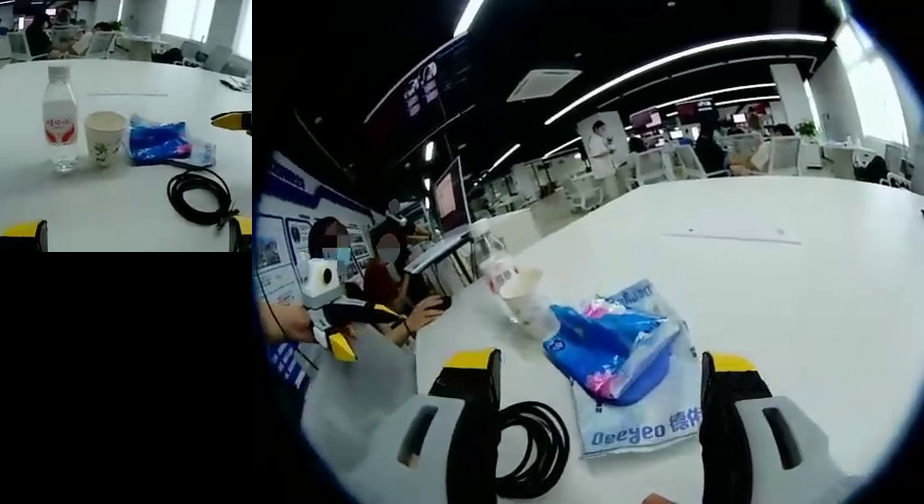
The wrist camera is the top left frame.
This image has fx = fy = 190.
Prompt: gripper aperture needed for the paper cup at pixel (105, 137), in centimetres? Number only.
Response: 5.7

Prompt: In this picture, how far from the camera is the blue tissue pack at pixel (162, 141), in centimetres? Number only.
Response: 39.2

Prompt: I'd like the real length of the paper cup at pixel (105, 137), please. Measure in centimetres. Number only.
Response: 10.0

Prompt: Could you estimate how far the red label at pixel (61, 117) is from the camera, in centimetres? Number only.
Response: 25.5

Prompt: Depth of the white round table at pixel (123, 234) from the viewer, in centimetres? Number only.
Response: 23.7

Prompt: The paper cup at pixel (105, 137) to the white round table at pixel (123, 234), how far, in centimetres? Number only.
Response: 14.9

